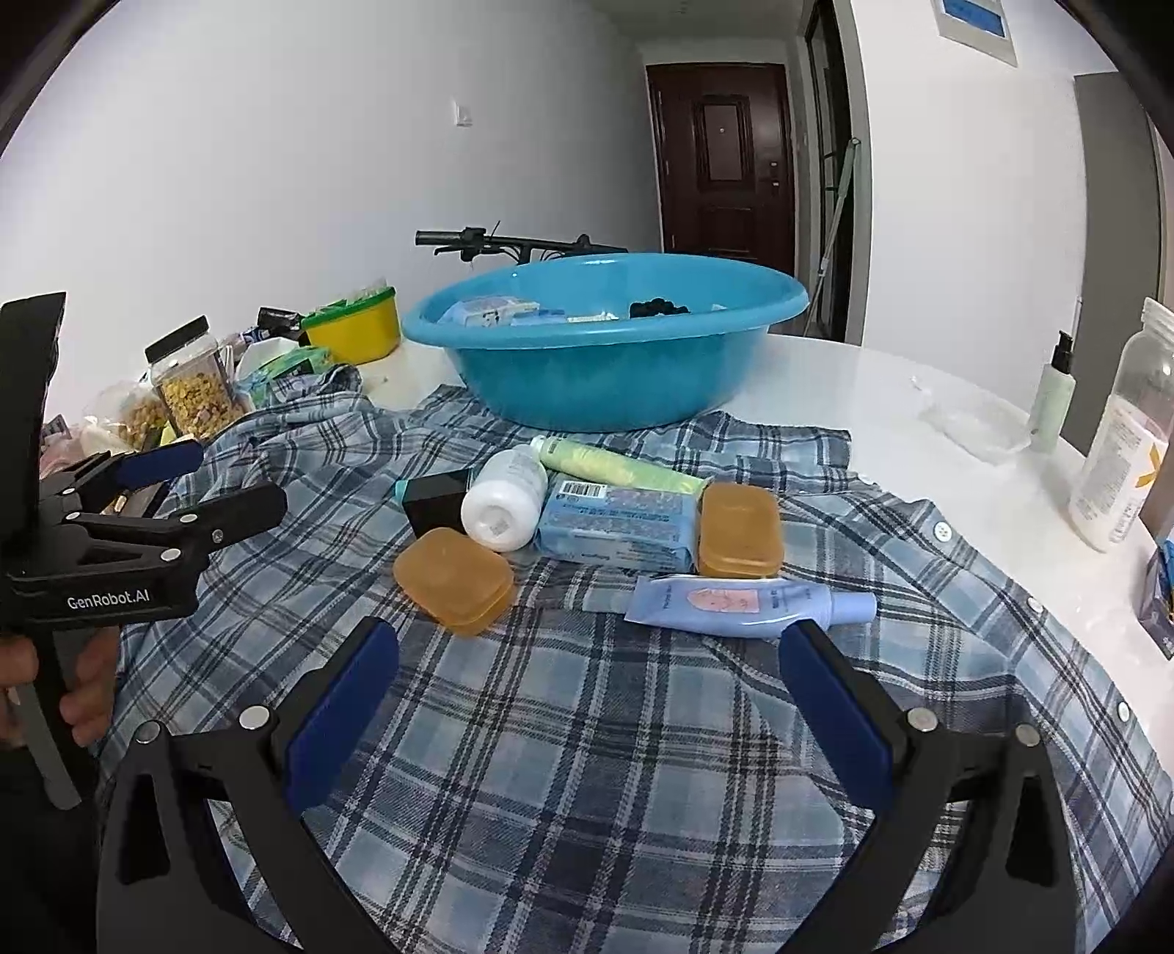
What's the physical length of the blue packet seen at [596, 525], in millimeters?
76 millimetres
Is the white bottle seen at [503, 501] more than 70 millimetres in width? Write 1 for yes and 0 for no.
0
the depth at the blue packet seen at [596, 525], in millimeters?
215 millimetres
